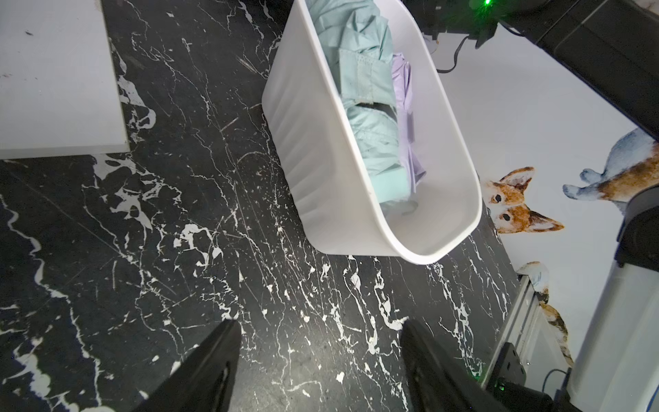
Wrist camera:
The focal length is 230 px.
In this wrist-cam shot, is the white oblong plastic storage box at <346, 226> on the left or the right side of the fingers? right
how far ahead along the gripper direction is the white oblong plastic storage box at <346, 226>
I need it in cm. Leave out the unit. 10.2
